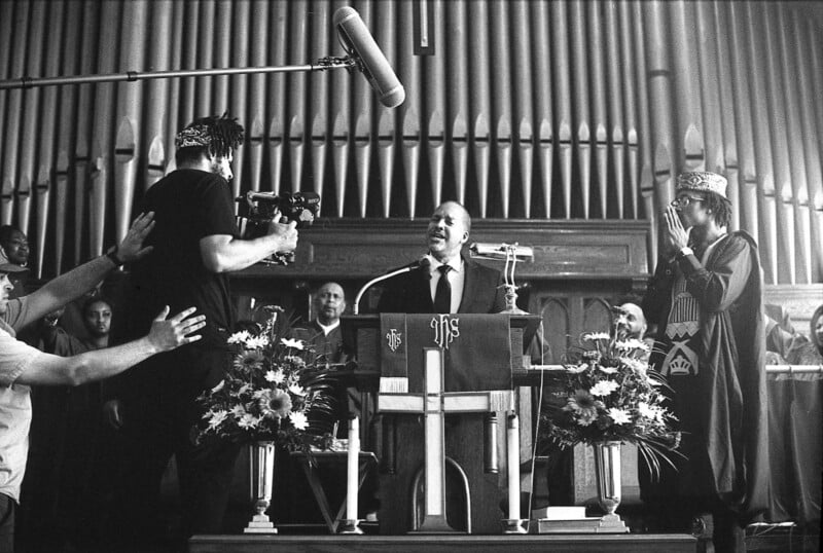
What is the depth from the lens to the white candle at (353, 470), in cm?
419.5
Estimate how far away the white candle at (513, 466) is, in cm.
420.3
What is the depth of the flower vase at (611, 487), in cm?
430.5
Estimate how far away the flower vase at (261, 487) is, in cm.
419.1
